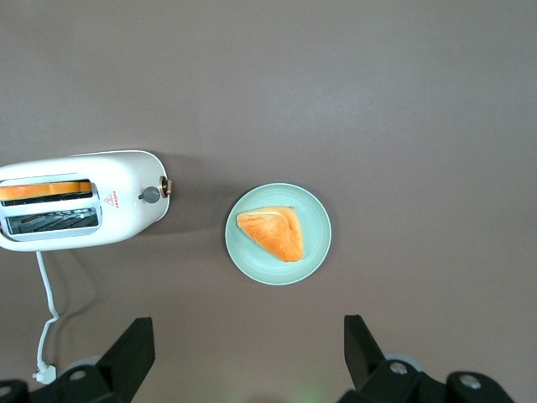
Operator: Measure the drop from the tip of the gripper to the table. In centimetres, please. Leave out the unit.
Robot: 46.5
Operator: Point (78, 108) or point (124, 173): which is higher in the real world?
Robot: point (124, 173)
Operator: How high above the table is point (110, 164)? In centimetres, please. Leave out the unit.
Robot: 15.5
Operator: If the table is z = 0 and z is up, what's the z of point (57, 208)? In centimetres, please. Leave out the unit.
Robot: 15.6
